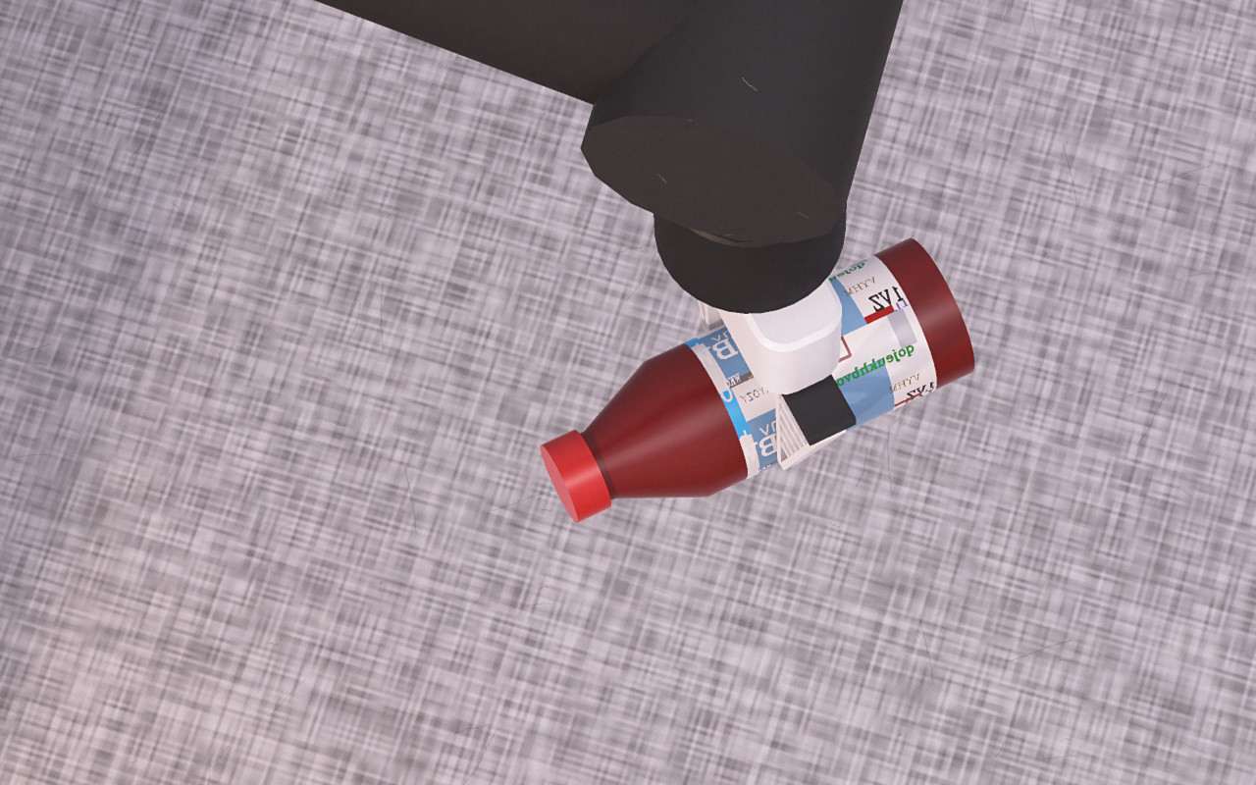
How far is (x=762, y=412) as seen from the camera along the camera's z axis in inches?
64.41

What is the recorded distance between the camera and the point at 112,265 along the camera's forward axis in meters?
2.568

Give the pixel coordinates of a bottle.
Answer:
[730, 420]

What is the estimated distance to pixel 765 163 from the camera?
1.378 metres

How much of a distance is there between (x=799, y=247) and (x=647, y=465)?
0.178 m

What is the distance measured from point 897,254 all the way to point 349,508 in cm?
89.7

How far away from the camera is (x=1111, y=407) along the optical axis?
2.533 m

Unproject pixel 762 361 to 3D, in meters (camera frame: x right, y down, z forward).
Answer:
(0.043, -0.010, 1.532)

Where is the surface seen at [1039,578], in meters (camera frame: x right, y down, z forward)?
(0.216, 0.098, 2.498)

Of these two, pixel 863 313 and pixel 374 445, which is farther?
pixel 374 445

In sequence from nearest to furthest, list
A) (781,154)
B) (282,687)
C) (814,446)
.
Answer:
(781,154) → (814,446) → (282,687)

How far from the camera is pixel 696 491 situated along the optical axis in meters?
1.647

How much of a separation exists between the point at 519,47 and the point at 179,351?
3.888 feet

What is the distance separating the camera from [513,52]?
54.62 inches

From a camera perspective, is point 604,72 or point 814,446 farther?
point 814,446

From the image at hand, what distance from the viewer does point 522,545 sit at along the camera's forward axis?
2507 millimetres

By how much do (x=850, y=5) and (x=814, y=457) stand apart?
45.05 inches

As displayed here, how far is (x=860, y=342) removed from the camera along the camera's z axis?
5.384 ft
